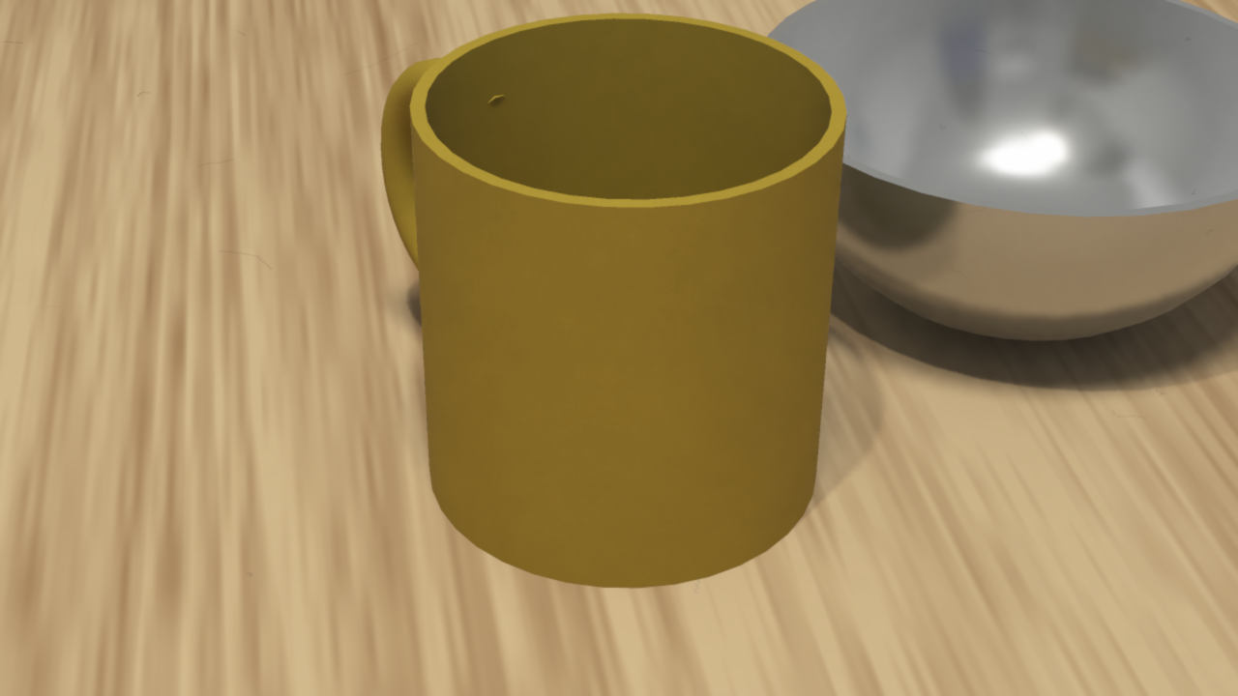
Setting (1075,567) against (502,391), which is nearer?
(502,391)

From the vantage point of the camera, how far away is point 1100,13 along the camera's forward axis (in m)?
0.530

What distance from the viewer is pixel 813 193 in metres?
0.371

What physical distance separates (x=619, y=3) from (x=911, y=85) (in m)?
0.151

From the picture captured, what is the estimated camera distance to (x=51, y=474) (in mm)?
433

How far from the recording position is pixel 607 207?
0.352m

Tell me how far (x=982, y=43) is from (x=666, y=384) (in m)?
0.210

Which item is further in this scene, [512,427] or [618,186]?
[618,186]

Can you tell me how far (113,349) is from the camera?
1.558 ft

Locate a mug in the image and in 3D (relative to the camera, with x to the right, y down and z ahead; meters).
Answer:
(620, 316), at (0.000, -0.006, 0.365)

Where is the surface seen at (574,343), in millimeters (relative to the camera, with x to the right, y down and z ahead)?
(-9, -1, 370)

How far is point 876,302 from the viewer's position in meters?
0.497

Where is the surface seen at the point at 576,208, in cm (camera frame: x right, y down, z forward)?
(-0.8, -2.6, 35.3)

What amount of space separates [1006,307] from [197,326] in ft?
0.654

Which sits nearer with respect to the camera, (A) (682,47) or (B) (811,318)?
(B) (811,318)

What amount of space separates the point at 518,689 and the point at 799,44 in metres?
0.209

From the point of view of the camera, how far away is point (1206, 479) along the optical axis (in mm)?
435

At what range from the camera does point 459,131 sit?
16.30 inches
